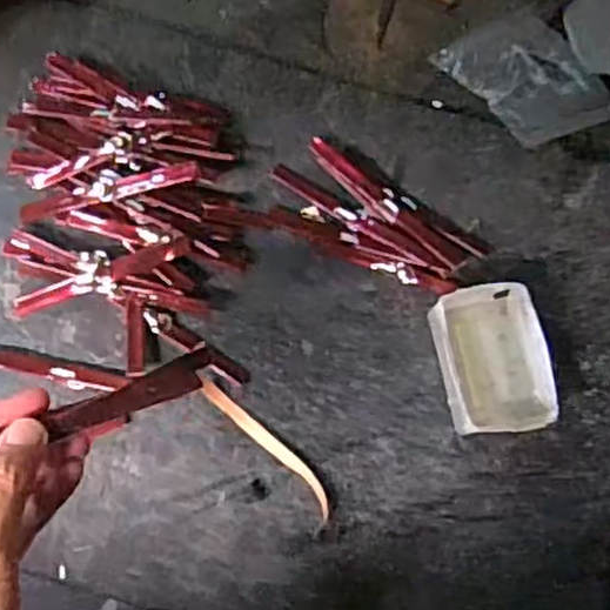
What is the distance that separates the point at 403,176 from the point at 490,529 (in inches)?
10.91

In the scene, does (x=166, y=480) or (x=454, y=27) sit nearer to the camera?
(x=166, y=480)

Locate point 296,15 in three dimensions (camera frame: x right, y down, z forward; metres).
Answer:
(-0.008, -0.247, 0.693)

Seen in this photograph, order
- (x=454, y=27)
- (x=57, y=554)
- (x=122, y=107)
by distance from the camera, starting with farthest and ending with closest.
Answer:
1. (x=454, y=27)
2. (x=122, y=107)
3. (x=57, y=554)

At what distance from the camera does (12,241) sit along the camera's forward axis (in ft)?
2.015

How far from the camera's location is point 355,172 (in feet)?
2.092

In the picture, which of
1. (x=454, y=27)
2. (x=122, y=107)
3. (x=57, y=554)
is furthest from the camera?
(x=454, y=27)

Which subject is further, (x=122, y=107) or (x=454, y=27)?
(x=454, y=27)

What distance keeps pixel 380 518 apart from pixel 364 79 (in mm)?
348

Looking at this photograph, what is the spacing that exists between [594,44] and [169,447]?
0.502m

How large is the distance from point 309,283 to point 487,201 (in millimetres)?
156

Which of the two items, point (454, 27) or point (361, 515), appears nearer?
point (361, 515)

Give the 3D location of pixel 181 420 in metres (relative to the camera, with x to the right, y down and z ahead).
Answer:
(-0.091, 0.085, 0.601)

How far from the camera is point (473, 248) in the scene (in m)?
0.627

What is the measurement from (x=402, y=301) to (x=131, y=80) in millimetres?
279

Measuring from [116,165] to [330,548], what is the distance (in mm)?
323

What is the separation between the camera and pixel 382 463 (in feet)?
1.975

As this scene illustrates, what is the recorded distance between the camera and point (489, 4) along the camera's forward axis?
72.9 cm

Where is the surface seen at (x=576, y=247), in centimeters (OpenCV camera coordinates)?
(21.1, -4.5, 64.5)

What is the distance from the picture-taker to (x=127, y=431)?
1.950ft

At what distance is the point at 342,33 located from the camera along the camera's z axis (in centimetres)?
68.9

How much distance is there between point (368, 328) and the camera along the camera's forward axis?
62.4 cm

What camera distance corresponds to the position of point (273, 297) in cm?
62.6
